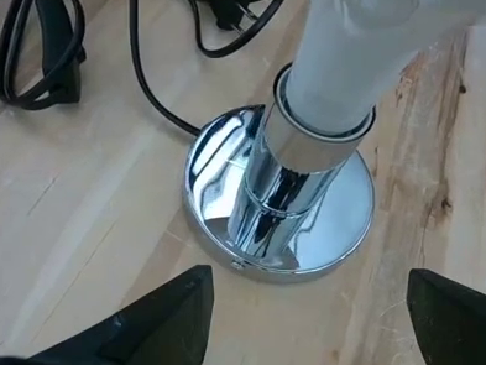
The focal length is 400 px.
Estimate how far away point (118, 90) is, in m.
0.225
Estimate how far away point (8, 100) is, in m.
0.202
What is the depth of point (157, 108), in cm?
21.9
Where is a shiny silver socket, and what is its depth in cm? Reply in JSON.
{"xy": [280, 198], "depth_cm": 17.8}
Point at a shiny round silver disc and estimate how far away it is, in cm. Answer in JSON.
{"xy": [332, 231], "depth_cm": 19.7}
